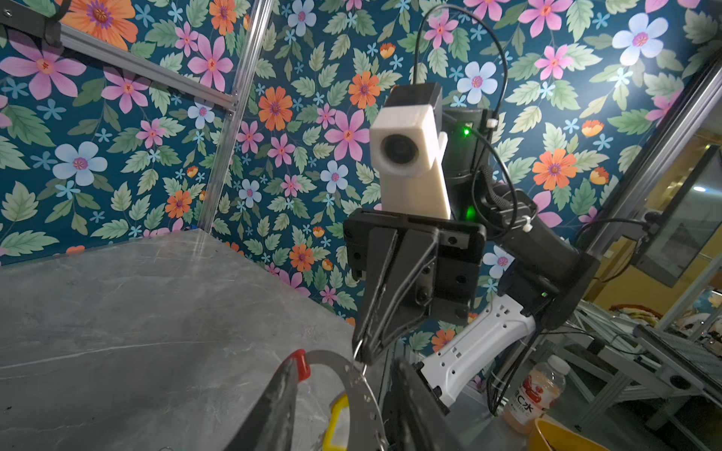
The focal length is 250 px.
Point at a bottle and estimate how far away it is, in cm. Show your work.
Location: (535, 397)
Edges: (511, 427), (563, 360)
Size in pixels = √((563 - 511)² + (427 - 360)²) = 85 px
True size ≈ 19.8 cm
Distance = focal length · true size / size in pixels = 250 · 19.8 / 85 = 58.2 cm
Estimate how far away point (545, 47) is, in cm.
55.8
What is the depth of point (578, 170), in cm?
57.9
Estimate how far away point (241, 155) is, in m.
0.827
